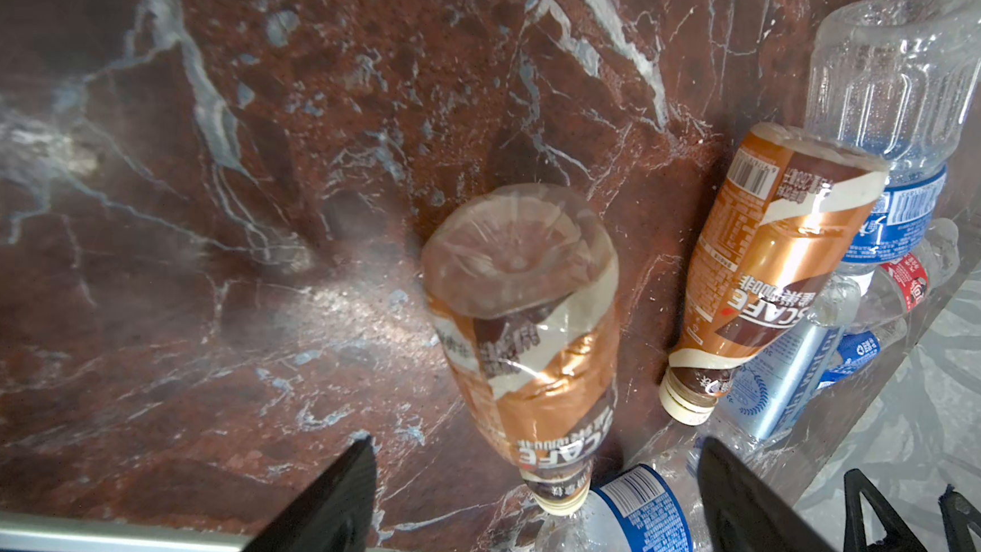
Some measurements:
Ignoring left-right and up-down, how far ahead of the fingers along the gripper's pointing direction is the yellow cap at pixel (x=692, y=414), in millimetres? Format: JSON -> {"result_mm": 101}
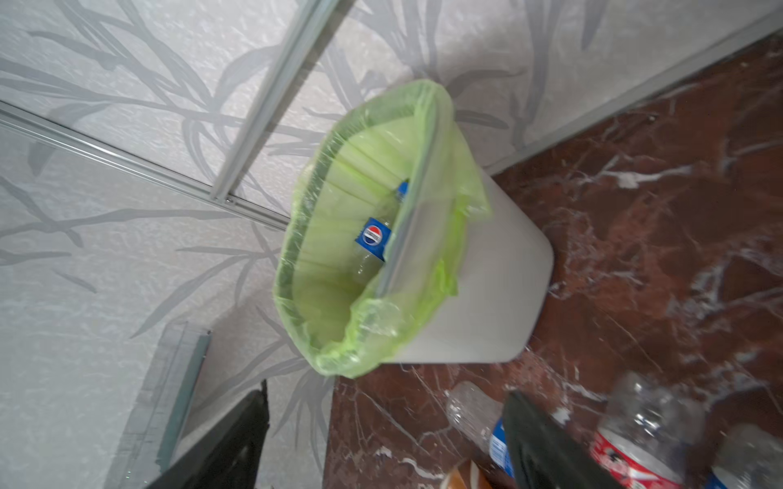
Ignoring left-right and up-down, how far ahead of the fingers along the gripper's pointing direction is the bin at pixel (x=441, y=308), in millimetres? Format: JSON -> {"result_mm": 131}
